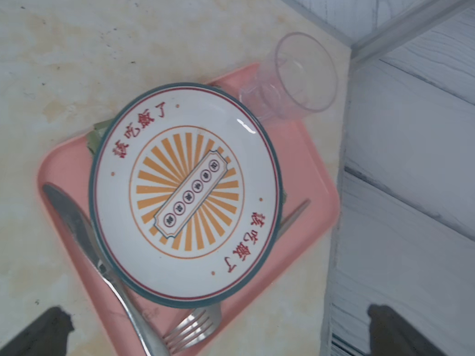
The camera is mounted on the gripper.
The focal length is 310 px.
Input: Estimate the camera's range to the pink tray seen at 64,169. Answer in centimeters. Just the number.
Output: 27.9
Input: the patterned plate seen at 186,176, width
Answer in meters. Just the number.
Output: 0.196
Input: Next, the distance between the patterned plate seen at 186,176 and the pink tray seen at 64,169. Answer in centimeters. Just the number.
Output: 11.3
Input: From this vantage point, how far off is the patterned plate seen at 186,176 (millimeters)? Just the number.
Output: 314
